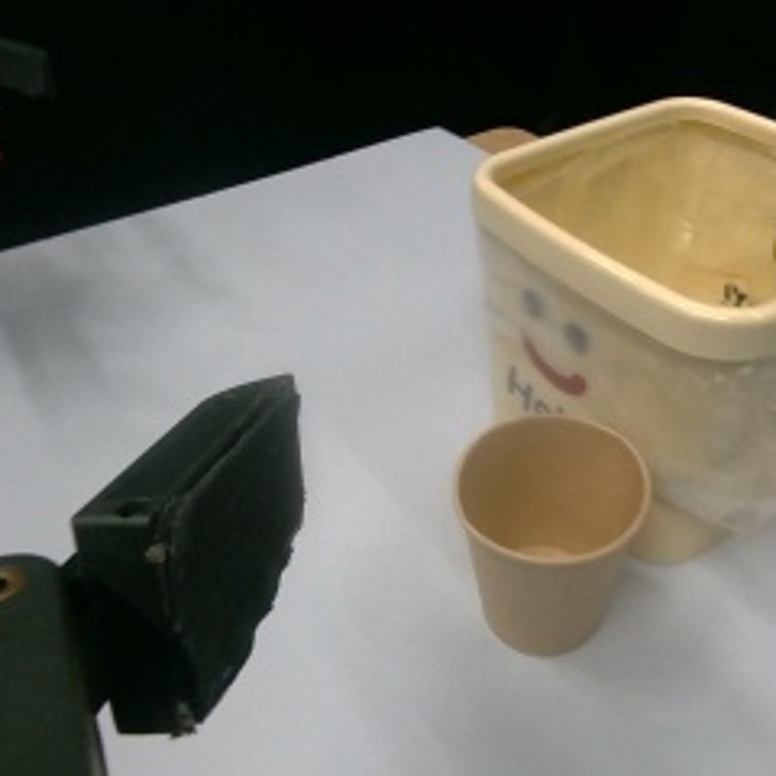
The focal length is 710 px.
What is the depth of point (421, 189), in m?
0.620
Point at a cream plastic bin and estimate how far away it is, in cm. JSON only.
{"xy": [709, 250], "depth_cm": 40.3}
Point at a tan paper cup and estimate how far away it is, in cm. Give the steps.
Position in the image: (554, 483)
Edge pixels: (495, 629), (582, 420)
Size in pixels = sqrt((582 - 495)^2 + (629 - 420)^2) = 226 px
Real size: about 9.3 cm
Distance = focal length * real size / size in pixels = 710 * 9.3 / 226 = 29.2 cm
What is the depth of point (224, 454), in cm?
7.3
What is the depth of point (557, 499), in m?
0.315
